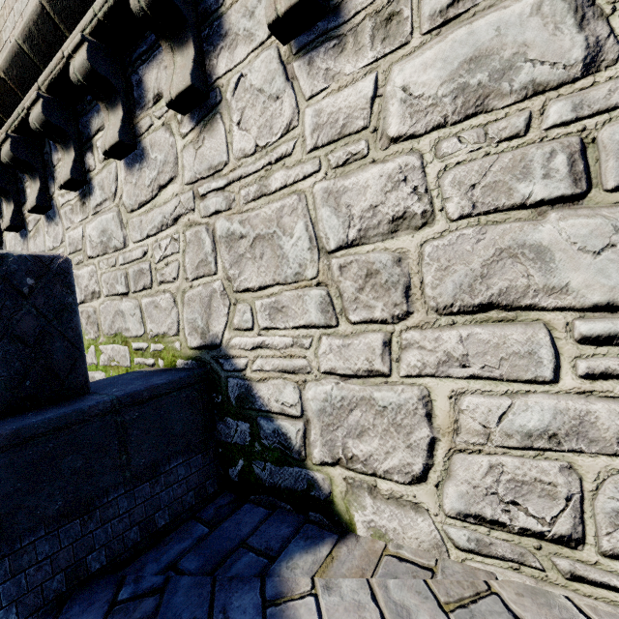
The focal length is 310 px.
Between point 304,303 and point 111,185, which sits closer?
point 304,303

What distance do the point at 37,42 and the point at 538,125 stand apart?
428 cm

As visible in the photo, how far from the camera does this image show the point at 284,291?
2.09 meters

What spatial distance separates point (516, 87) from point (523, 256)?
0.73 m

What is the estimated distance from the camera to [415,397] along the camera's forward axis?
1.69 metres

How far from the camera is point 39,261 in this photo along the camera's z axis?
2002 mm

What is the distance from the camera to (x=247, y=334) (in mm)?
2314

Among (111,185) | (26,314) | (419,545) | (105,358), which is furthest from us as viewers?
(105,358)

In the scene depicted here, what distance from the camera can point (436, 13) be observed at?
147cm

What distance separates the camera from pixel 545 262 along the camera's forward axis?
1337 mm

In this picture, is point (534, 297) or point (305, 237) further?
point (305, 237)

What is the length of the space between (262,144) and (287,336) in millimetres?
1301

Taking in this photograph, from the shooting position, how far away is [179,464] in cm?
236

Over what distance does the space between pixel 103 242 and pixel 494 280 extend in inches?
144

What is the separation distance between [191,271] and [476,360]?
217 centimetres

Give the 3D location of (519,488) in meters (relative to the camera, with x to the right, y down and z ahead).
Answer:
(1.00, 0.85, 1.47)

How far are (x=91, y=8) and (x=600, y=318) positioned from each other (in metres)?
3.99

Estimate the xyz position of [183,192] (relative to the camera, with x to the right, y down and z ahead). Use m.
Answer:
(-1.04, -0.96, 2.55)

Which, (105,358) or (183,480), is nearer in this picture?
(183,480)

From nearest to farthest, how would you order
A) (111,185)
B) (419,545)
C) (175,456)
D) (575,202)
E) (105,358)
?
(575,202) → (419,545) → (175,456) → (111,185) → (105,358)

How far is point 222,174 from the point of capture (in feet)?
7.54

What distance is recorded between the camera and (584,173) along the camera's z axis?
1245mm

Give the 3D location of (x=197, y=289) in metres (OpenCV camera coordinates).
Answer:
(-0.93, -0.16, 2.57)
